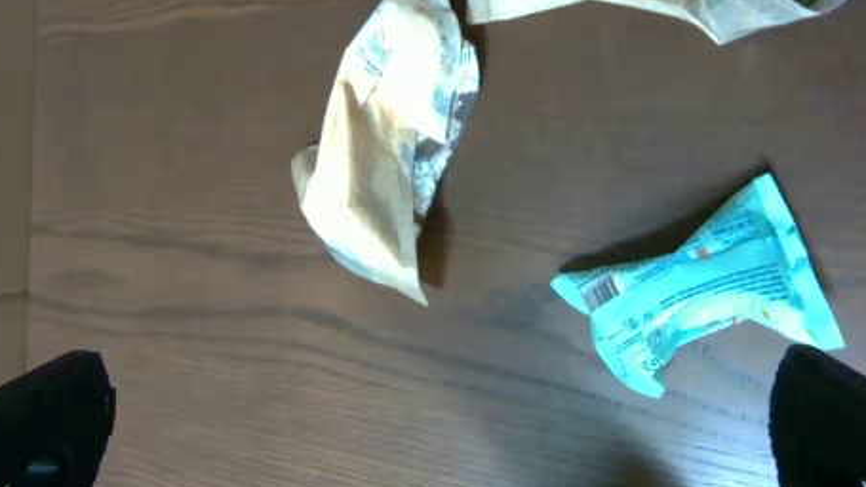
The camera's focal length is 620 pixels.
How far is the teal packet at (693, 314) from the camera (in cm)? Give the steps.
True span ≈ 11.2 cm
Endpoints: (603, 359), (808, 258)
Apparent span = sqrt((808 - 603)^2 + (359 - 258)^2) = 229 px
Depth = focal length * true span / apparent span = 620 * 11.2 / 229 = 30.3 cm
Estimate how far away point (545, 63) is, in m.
0.38
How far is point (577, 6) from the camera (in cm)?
37.5
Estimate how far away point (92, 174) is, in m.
0.57
